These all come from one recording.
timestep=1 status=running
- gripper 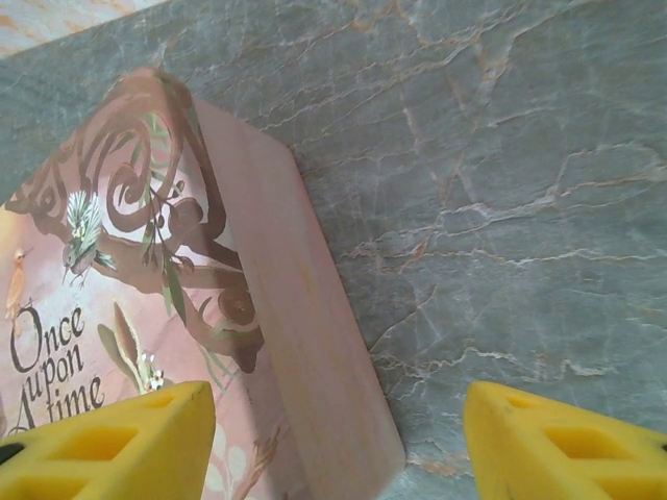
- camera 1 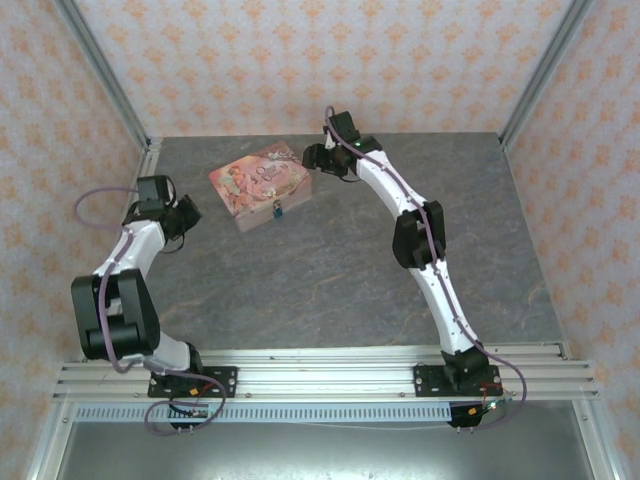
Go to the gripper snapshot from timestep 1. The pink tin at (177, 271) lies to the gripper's left.
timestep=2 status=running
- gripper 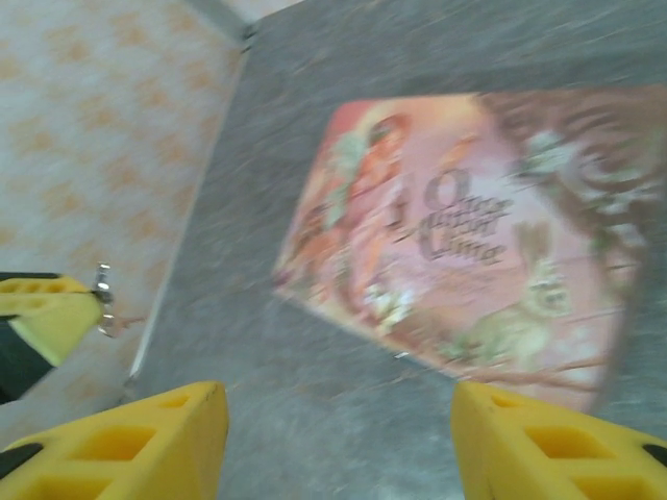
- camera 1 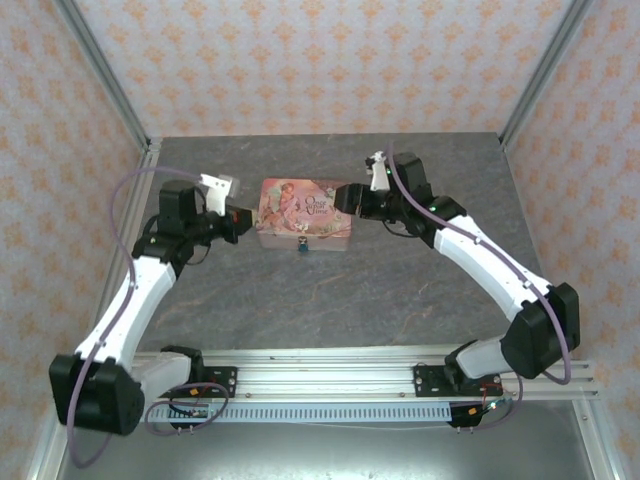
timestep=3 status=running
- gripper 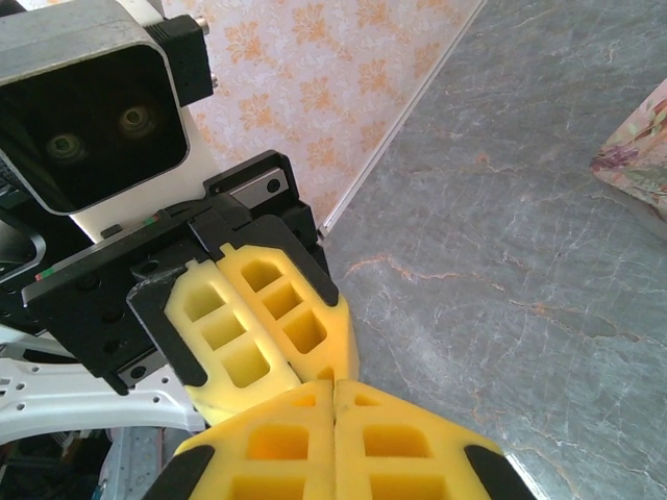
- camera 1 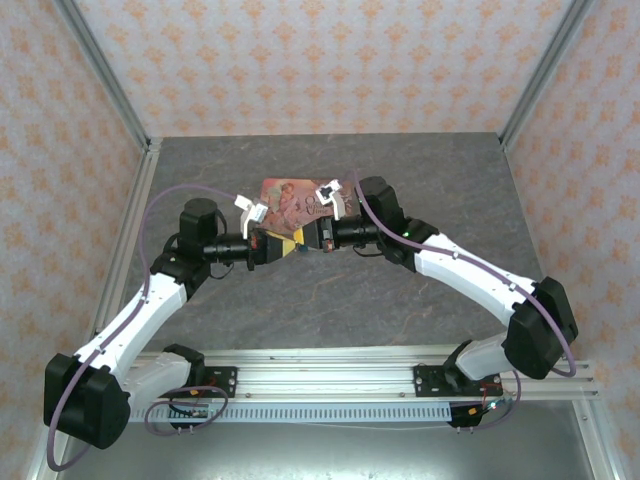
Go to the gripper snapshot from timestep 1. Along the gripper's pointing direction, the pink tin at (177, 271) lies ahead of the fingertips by 4 cm.
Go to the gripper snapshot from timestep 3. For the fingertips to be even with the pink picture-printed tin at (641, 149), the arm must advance 16 cm.
